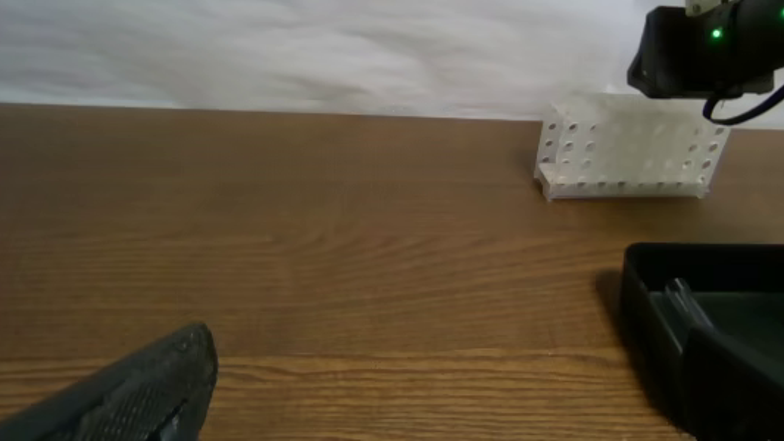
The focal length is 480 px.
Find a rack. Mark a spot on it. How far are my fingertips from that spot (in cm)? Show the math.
Where the fingertips would meet: at (446, 353), depth ≈ 9.7 cm
Rack: at (631, 155), depth ≈ 46.6 cm
Ahead = object depth - fingertip depth = 46.6 - 9.7 = 36.9 cm
Right of the fingertips ≈ 18.2 cm
Down from the fingertips ≈ -5.8 cm
Total distance = √(ahead² + right² + down²) = √(36.9² + 18.2² + (-5.8)²) = 41.6 cm
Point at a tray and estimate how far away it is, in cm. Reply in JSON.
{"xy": [749, 260], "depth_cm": 36.1}
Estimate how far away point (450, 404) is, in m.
0.277
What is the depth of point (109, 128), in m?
0.547
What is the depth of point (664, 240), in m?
0.434
